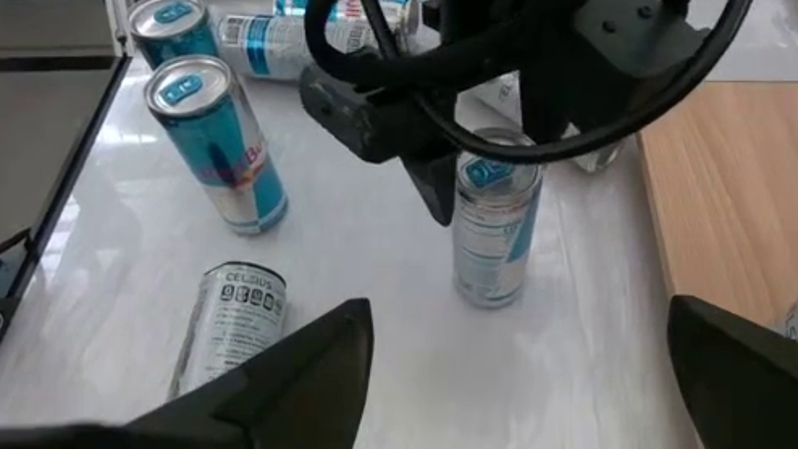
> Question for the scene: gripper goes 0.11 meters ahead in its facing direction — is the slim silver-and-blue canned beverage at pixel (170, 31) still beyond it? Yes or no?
Yes
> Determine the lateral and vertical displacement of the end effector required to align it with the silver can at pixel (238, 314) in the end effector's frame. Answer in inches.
left 6.1, down 4.0
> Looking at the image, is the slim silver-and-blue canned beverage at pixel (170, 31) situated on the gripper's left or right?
left
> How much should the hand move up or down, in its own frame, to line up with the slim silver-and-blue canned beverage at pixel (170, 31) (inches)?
up 2.5
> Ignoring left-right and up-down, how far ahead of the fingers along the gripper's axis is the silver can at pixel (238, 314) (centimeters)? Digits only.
19.0
